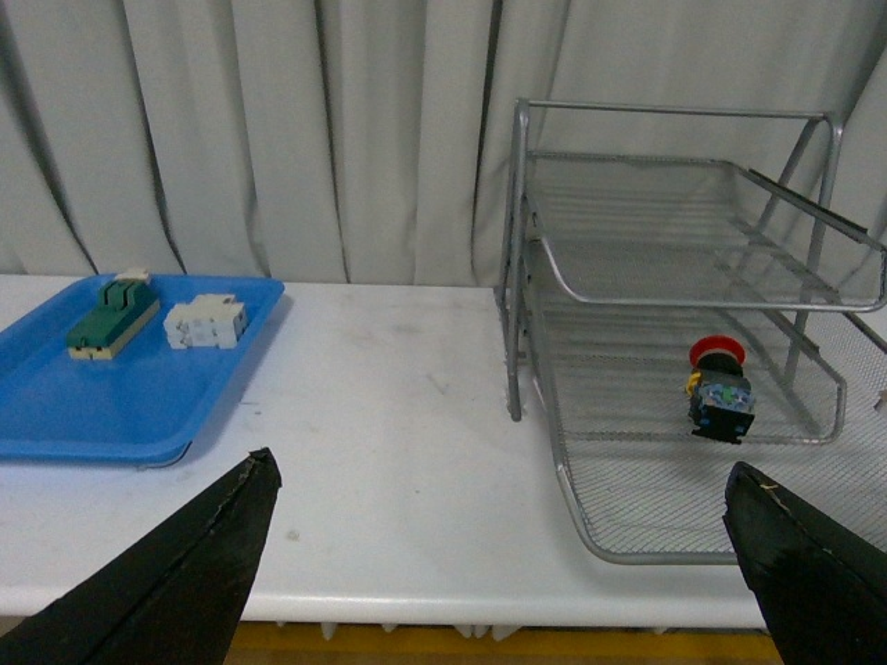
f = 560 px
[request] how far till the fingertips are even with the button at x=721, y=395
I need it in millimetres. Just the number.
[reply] 220
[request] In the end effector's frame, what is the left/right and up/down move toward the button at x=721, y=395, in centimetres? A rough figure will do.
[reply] 18 right and 14 down
